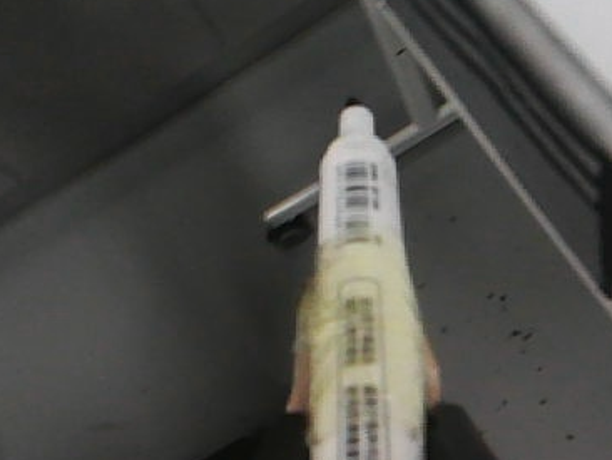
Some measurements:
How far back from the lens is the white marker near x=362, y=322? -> ~114 millimeters
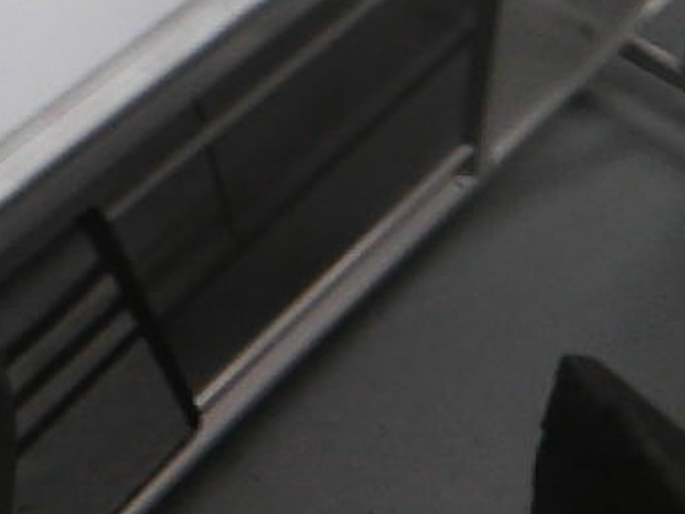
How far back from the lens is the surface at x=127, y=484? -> ~655 millimeters
